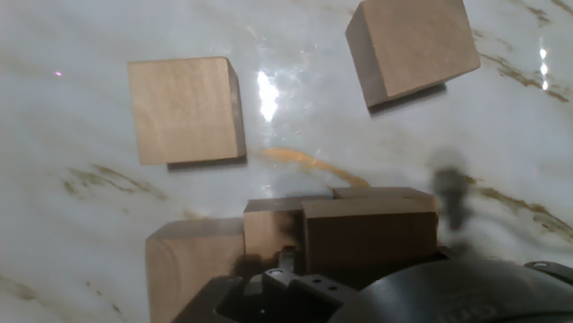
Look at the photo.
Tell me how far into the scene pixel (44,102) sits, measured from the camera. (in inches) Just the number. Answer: 11.5
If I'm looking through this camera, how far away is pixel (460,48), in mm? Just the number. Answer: 240
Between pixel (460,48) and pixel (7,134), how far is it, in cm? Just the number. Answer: 31.3
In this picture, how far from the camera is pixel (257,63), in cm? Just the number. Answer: 29.7
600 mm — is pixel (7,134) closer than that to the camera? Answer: Yes.
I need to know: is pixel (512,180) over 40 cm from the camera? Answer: No.
